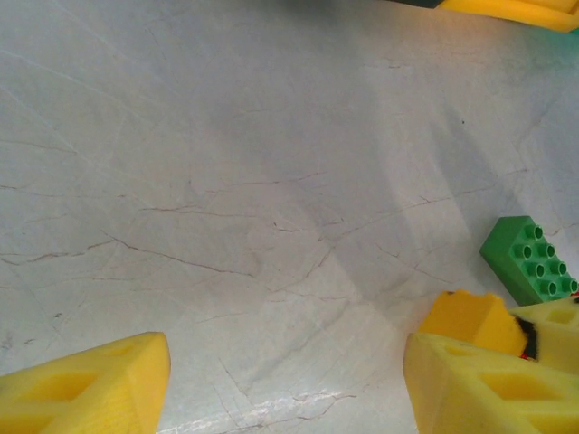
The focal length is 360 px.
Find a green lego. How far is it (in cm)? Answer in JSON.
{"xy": [517, 252], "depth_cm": 20.7}
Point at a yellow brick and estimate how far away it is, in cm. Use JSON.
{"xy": [467, 316], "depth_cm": 17.3}
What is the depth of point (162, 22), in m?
0.15
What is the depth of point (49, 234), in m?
0.13
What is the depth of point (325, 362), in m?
0.17
